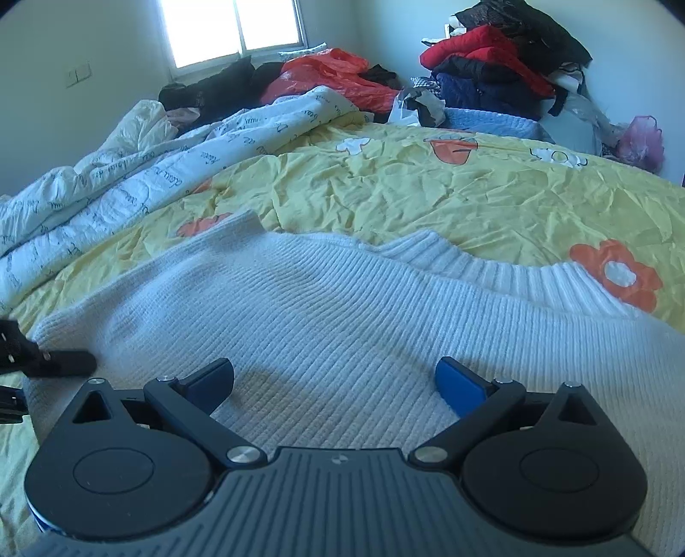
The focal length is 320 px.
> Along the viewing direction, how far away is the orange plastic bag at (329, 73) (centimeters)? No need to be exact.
~78 centimeters
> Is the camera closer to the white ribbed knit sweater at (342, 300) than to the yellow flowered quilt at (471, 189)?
yes
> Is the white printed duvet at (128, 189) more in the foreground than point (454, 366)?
no
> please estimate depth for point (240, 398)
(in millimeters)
~140 millimeters
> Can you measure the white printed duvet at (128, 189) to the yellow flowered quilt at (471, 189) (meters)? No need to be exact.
~0.51 meters
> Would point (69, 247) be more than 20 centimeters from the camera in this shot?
yes
